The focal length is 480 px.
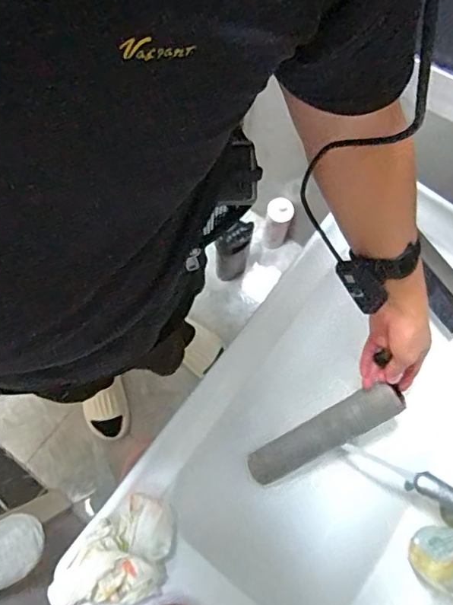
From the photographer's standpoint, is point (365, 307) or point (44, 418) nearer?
point (365, 307)

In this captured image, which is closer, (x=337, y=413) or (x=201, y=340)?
(x=337, y=413)

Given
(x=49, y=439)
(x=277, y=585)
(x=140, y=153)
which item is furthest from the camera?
(x=49, y=439)

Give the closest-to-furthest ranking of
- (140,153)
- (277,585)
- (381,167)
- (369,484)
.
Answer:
(140,153) < (381,167) < (277,585) < (369,484)

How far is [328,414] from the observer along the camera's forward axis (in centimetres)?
73.2

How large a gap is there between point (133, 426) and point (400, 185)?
1.158 metres

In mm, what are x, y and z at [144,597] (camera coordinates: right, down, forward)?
(-107, 383, 650)

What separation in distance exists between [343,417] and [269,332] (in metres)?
0.185

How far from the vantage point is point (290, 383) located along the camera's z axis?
0.833m

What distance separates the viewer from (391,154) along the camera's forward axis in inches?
17.01

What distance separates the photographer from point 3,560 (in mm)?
784

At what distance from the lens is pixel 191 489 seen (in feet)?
2.440

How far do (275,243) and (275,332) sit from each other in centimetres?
72.2

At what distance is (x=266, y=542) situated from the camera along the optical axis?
2.424ft

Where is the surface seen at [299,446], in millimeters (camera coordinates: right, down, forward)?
(114, 220, 749)

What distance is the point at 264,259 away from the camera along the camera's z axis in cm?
165.1

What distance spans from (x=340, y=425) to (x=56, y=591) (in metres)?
0.435

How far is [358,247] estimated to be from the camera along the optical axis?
21.30 inches

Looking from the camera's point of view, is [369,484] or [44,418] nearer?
[369,484]

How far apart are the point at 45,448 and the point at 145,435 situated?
29.7 cm

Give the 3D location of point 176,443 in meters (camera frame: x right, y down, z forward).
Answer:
(-0.073, 0.209, 0.735)

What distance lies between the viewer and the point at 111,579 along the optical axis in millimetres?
632

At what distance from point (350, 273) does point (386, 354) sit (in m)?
0.195
